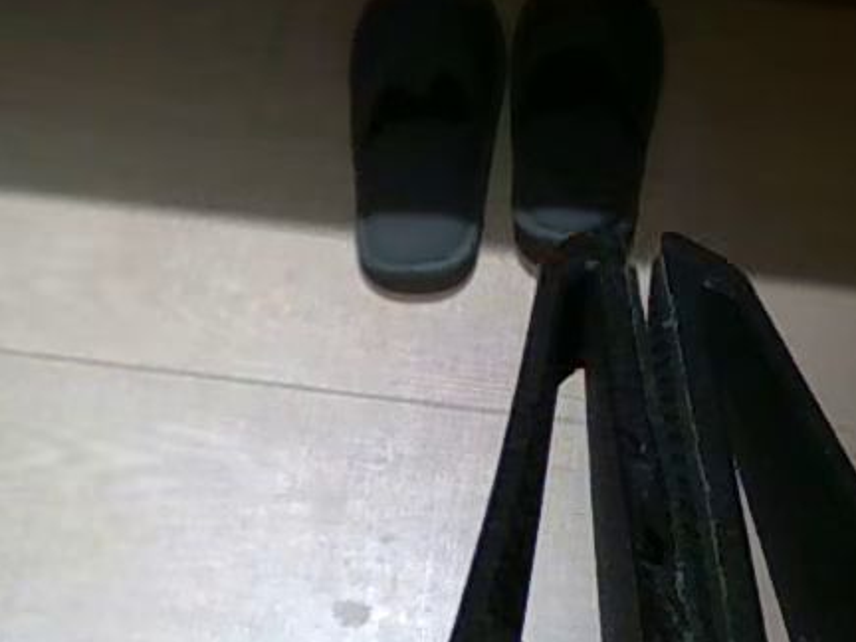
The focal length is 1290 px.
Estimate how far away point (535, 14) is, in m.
0.936
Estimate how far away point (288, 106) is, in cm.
91.2
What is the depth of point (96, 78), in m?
0.916
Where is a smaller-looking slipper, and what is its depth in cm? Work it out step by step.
Position in the image: (427, 40)
Edge pixels: (351, 130), (494, 130)
Apparent span = 494 - 351 = 143 px
Actual span ≈ 9.8 cm
Depth = focal length · actual span / apparent span = 1290 · 9.8 / 143 = 88.4 cm
